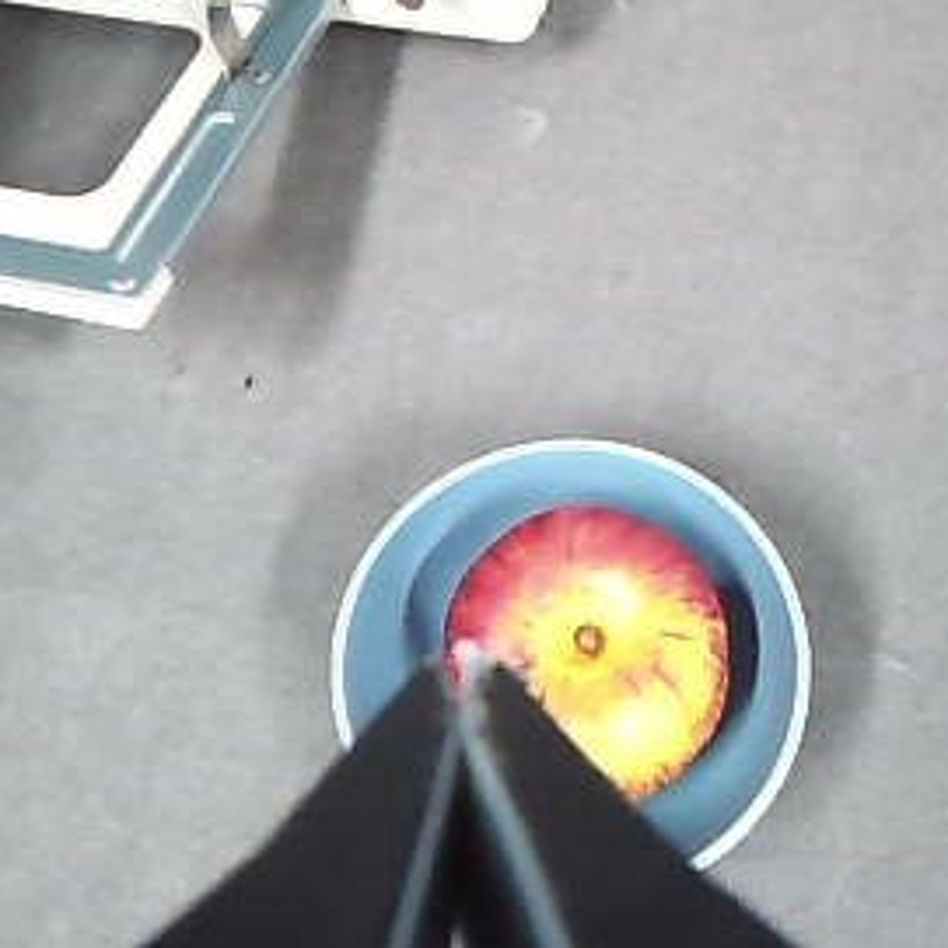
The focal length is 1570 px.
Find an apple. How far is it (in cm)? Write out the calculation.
Location: (585, 596)
Endpoints: (497, 544), (720, 719)
Apparent span = √((720 - 497)² + (719 - 544)²) = 283 px
Actual span ≈ 7.2 cm
Depth = focal length · actual span / apparent span = 1570 · 7.2 / 283 = 39.9 cm
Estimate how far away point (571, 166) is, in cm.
52.5
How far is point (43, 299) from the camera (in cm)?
44.5
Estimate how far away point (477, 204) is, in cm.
52.4
